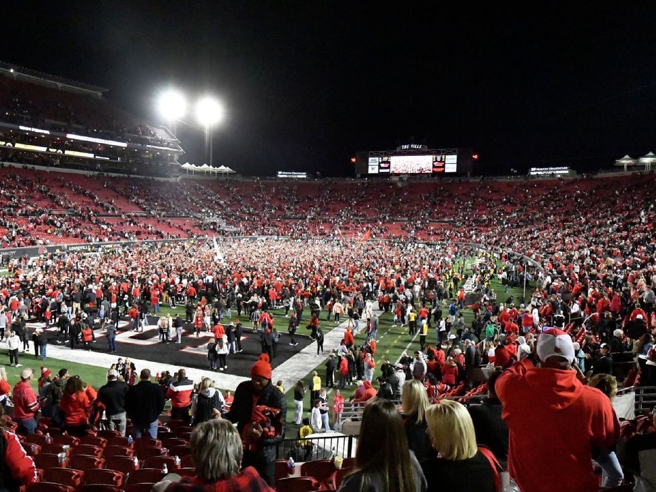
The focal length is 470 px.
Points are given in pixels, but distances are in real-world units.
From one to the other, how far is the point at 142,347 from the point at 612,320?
1387 centimetres

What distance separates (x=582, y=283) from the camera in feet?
60.3

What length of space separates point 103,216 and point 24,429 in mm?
45446

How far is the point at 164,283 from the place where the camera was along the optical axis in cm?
2244

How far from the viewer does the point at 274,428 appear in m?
3.98

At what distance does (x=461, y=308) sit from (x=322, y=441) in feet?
46.9

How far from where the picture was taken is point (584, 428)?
2.78 meters

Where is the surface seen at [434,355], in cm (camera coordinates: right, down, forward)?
(256, 264, 1166)

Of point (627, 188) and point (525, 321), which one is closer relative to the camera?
point (525, 321)

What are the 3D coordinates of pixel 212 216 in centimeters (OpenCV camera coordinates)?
(-1514, -390, 6084)

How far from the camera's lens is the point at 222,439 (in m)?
2.23

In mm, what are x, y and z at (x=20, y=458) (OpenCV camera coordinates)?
(-1973, 1365, 2880)

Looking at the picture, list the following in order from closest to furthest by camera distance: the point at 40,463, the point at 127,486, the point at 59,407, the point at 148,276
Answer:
the point at 127,486 → the point at 40,463 → the point at 59,407 → the point at 148,276

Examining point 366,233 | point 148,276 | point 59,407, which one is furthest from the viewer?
point 366,233

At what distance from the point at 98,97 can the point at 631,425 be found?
7391 centimetres

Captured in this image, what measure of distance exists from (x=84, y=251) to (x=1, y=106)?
86.2 ft

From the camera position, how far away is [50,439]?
6150 mm

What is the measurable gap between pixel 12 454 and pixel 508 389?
315 centimetres

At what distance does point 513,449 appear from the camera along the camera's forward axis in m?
3.03

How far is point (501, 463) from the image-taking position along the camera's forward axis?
11.8ft

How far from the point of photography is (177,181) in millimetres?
68643

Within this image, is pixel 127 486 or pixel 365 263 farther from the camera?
pixel 365 263
